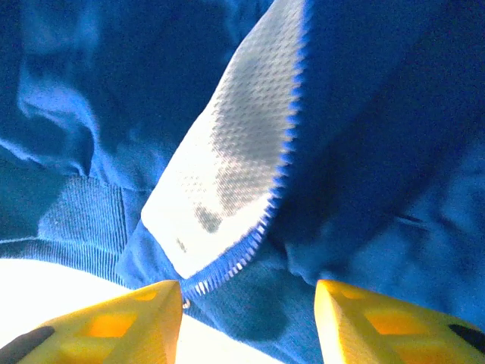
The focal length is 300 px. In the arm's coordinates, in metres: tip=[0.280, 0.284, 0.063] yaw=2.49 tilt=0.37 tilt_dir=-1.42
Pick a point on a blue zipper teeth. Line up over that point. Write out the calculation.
Blue zipper teeth: pixel (214, 280)
Spot straight below the gripper: (267, 256)
Gap right in the image ≈ -0.021 m
Gap up in the image ≈ -0.011 m
Image right, in the arm's axes = (cos(yaw), sin(yaw)) = (cos(2.49), sin(2.49)) = (-0.795, 0.606)
Image up, in the arm's axes = (-sin(yaw), cos(yaw)) = (-0.606, -0.795)
Move = gap right × image right + gap up × image up = -0.021 × (-0.795, 0.606) + (-0.011) × (-0.606, -0.795) = (0.023, -0.004) m
New position = tip + move = (0.280, 0.284) + (0.023, -0.004) = (0.303, 0.280) m
Length of the move = √(0.023² + (-0.004)²) = 0.023 m
Already lined up (within 0.02 m)? 0.023 ≥ 0.02, so no
